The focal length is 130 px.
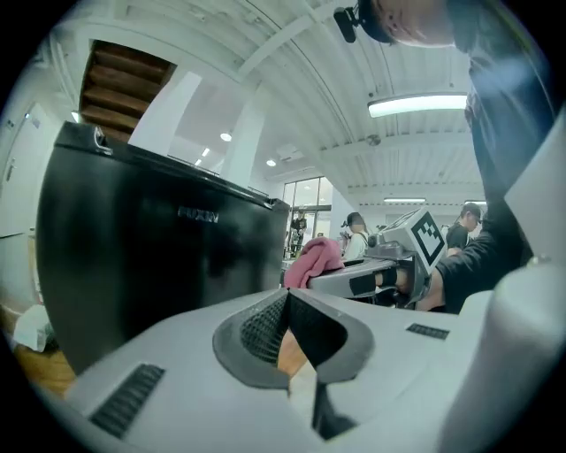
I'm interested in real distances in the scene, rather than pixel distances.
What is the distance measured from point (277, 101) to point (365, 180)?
2784mm

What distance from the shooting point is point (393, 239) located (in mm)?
159

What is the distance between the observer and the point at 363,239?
138.3 centimetres

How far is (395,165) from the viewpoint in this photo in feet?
7.147

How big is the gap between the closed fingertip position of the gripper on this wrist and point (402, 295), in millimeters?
157

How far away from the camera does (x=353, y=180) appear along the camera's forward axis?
126.68 inches

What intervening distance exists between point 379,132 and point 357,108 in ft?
1.871

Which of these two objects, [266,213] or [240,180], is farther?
[240,180]

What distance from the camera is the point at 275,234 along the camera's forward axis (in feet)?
0.976

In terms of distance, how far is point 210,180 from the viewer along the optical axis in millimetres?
181

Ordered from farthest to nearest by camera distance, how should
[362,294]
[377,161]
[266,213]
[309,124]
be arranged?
[377,161] > [309,124] > [266,213] > [362,294]

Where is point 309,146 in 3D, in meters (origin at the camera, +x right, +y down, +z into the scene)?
(0.384, -1.262, 2.031)

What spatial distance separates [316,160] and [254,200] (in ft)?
8.163

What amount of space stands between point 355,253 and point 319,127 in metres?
1.927

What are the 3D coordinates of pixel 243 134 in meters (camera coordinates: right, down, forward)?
(-0.405, -0.847, 1.114)

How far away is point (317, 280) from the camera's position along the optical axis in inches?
5.87

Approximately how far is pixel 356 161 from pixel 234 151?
2464 mm

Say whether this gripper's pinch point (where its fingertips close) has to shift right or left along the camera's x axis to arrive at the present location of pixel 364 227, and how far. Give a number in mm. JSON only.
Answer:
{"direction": "right", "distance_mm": 931}

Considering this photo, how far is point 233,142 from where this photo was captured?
3.765ft

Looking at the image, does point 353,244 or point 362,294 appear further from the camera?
point 353,244

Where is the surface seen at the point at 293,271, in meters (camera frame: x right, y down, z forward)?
(0.009, 0.062, 0.164)

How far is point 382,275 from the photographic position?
134 mm

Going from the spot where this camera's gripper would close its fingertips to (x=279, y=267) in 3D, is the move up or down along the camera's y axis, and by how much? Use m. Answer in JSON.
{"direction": "down", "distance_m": 0.058}

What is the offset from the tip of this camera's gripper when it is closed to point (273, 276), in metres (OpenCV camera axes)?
(-0.037, 0.077, 0.197)

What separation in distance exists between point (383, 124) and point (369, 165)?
112.2 cm

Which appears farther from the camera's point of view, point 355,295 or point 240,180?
point 240,180

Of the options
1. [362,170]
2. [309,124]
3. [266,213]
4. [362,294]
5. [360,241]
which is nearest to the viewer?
[362,294]
